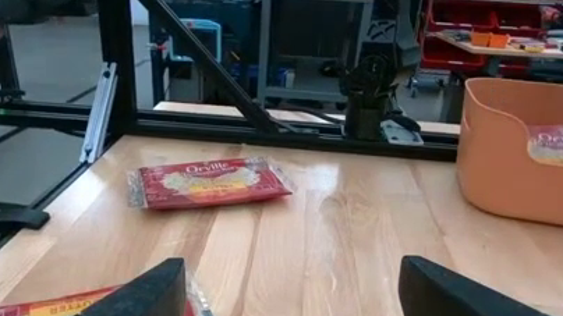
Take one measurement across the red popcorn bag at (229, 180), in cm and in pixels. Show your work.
Actual size ~ 17.7 cm
Endpoints: (130, 190), (284, 176)
Apparent size = sqrt((284 - 130)**2 + (190 - 176)**2) = 155 px
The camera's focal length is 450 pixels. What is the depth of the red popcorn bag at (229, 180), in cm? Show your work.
Depth = focal length * actual size / apparent size = 450 * 17.7 / 155 = 51.4 cm
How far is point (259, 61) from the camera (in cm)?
259.0
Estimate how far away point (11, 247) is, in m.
0.41
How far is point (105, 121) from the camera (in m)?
0.61
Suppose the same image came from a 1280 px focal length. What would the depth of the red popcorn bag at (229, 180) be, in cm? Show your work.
Depth = focal length * actual size / apparent size = 1280 * 17.7 / 155 = 146.2 cm
